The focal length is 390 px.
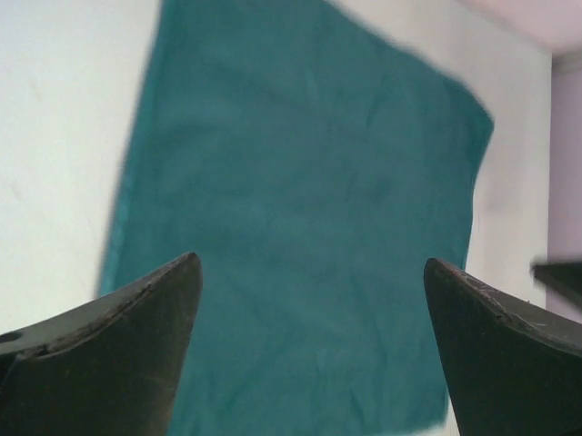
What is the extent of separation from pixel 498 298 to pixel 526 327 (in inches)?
0.74

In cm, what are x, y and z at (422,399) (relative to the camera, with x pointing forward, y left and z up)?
(50.5, -17.5, -24.1)

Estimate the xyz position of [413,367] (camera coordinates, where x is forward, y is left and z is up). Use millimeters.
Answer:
(491, -158, -192)

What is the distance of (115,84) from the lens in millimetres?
290

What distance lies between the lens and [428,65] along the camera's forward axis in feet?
1.606

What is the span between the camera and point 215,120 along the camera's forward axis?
0.333 meters

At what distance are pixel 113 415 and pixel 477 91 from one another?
61.0cm

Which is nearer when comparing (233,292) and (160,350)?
(160,350)

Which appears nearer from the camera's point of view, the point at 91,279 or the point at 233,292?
the point at 91,279

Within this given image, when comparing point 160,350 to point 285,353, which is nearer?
point 160,350

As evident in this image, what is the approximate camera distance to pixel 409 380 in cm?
48.9

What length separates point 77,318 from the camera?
0.294ft

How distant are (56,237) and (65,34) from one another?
0.451ft

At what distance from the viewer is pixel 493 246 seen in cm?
59.4

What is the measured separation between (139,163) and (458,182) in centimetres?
42.1

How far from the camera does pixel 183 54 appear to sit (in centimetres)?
31.6

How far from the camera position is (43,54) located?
0.266 meters
